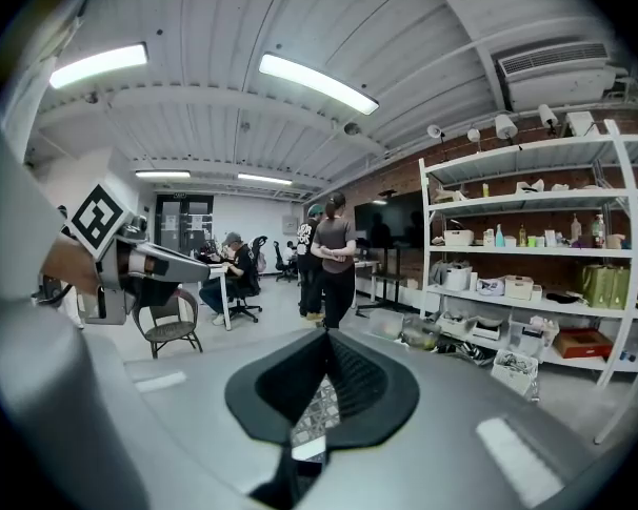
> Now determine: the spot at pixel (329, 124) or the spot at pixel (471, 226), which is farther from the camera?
spot at pixel (329, 124)
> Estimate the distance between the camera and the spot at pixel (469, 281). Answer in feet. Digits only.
3.8
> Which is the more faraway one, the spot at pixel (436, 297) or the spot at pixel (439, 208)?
spot at pixel (436, 297)
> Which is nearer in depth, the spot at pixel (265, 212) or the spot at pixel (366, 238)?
spot at pixel (366, 238)
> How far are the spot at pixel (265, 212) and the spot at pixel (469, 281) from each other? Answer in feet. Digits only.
17.8
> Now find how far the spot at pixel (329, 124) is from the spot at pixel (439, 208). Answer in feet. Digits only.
6.1
